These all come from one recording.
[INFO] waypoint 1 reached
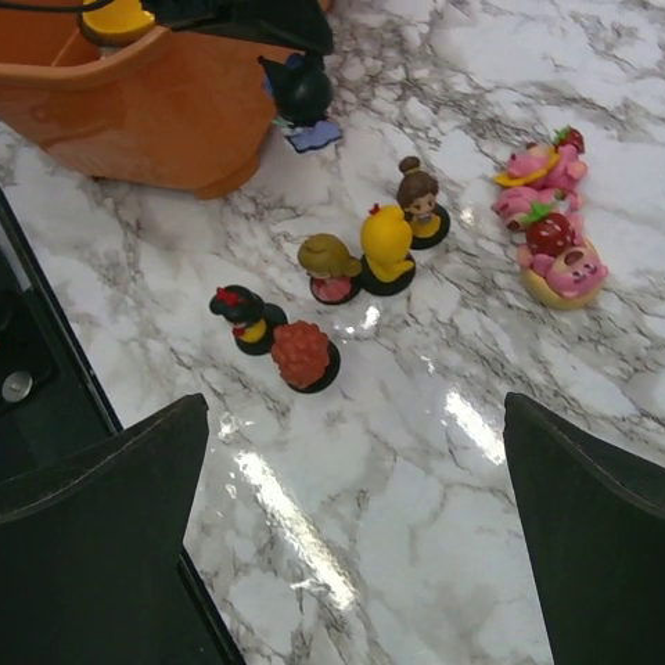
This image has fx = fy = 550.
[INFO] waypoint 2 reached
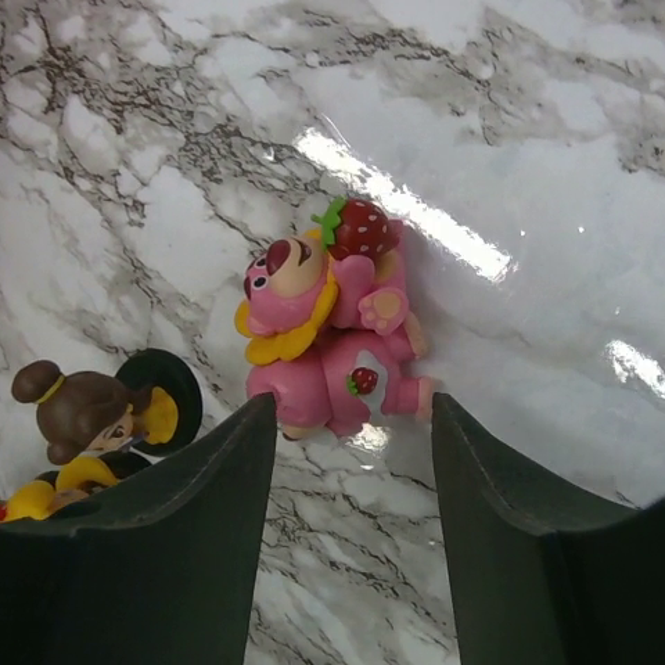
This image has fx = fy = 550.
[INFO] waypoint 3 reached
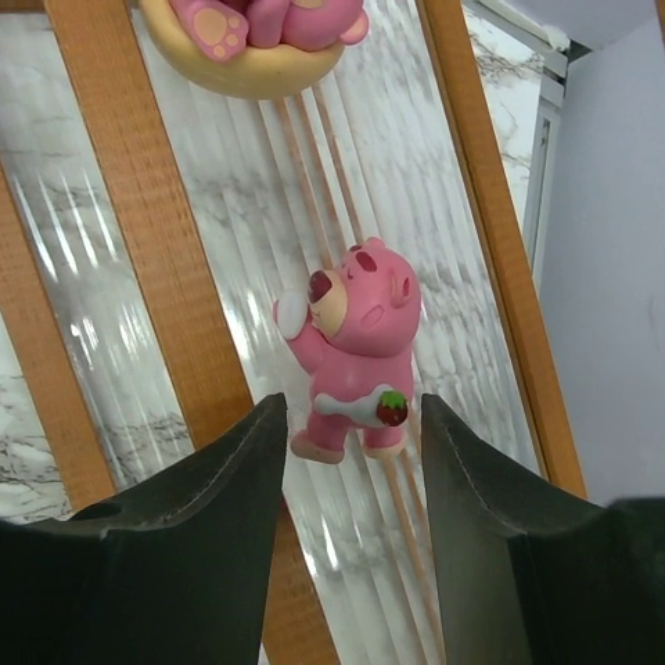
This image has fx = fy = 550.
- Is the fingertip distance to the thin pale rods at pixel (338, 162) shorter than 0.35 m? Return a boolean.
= True
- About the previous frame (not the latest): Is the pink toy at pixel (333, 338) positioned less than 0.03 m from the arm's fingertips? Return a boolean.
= False
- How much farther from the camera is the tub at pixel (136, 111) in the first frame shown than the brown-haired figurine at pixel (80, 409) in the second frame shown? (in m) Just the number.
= 0.210
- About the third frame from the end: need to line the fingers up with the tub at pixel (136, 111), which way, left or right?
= left
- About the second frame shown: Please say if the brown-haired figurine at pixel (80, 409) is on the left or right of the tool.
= left
